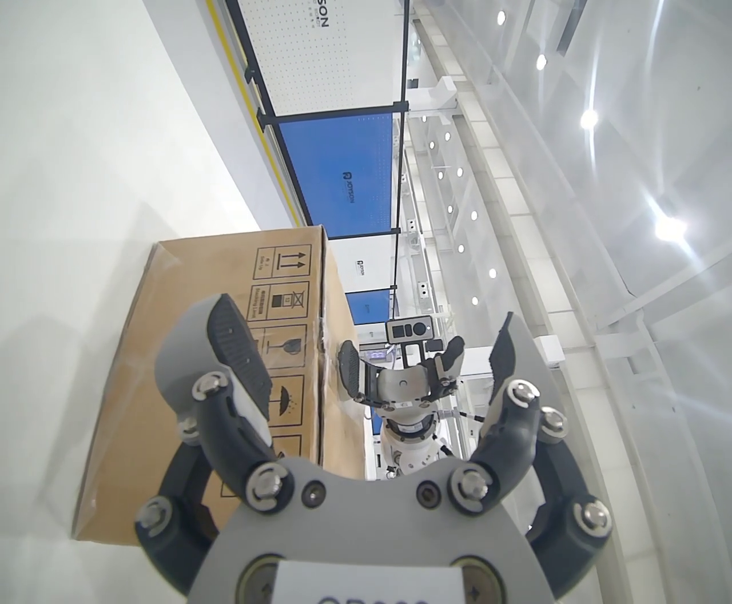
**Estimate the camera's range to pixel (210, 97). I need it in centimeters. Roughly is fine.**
Approximately 143 cm

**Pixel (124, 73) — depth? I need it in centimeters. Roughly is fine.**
Approximately 22 cm

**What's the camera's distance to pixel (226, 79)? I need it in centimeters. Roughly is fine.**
Approximately 159 cm

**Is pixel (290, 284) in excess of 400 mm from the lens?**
Nope

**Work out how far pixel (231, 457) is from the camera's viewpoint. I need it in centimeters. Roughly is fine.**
Approximately 6 cm

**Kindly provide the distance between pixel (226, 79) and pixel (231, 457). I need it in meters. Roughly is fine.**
Approximately 2.25 m

